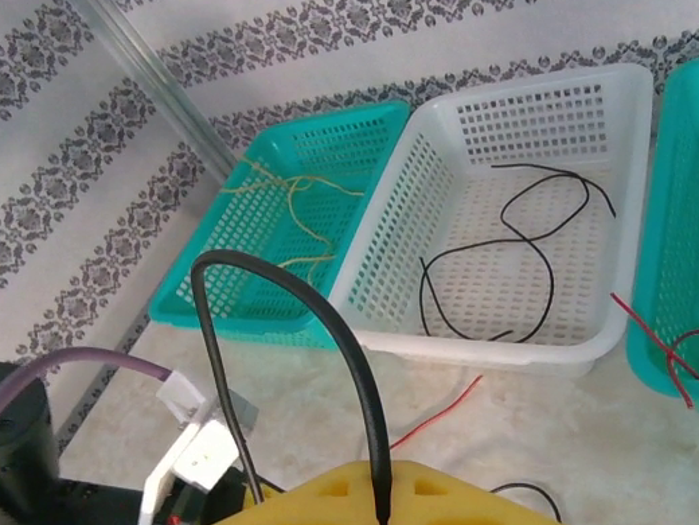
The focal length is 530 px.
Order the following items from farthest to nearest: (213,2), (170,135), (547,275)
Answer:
(170,135)
(213,2)
(547,275)

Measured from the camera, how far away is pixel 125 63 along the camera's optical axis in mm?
859

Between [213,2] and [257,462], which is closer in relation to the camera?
[257,462]

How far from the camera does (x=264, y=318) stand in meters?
0.697

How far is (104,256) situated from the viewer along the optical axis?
0.846 meters

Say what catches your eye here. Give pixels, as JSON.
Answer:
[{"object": "black cable", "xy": [352, 365]}, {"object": "white basket", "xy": [480, 341]}]

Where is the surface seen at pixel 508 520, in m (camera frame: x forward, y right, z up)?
(0.067, 0.021, -0.034)

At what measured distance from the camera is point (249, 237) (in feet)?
2.499

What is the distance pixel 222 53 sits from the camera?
810 mm

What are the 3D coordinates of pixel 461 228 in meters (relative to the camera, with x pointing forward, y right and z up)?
(0.630, 0.134, 0.041)

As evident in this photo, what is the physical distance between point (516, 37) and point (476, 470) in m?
0.472

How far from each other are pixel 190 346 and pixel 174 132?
1.324 ft

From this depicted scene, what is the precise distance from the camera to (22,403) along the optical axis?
0.245m

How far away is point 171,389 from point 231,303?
437 millimetres

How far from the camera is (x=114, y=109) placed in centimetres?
85.1

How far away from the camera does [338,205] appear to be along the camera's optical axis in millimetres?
775

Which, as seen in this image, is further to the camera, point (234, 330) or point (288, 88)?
point (288, 88)

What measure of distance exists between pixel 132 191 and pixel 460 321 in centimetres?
60.2
